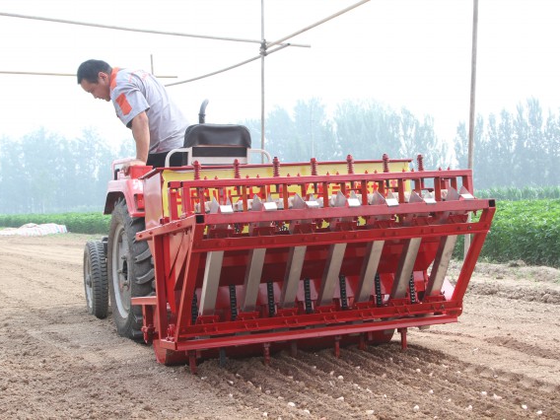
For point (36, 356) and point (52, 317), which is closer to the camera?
point (36, 356)

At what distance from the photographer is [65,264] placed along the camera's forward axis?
1552cm

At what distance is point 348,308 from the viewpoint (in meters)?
4.80

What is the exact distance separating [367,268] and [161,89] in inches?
99.6

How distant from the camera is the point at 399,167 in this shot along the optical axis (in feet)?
17.9

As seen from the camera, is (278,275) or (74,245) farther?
(74,245)

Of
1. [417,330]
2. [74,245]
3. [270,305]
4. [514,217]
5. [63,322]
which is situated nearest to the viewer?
[270,305]

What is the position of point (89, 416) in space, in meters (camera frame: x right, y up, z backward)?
(-0.97, -1.05, -3.74)

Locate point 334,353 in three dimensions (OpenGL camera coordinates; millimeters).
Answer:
(361, -947, -4889)

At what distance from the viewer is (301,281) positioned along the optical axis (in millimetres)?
4809

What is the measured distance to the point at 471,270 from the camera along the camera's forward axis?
188 inches

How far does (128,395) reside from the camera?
4.12 metres

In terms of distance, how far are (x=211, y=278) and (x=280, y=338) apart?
1.83 ft

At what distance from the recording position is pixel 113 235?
20.3 ft

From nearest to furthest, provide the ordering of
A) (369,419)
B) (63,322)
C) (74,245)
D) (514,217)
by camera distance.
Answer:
(369,419) < (63,322) < (514,217) < (74,245)

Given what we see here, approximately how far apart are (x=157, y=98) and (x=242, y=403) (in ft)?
10.0

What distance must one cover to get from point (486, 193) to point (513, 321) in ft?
122

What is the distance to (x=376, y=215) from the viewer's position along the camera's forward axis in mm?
4304

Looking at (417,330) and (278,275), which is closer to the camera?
(278,275)

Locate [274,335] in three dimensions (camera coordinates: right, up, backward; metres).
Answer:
(-0.03, -0.75, -4.42)

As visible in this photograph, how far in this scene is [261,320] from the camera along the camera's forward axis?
4.45m

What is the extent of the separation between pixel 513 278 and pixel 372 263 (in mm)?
6317

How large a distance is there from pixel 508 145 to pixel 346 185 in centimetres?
7211
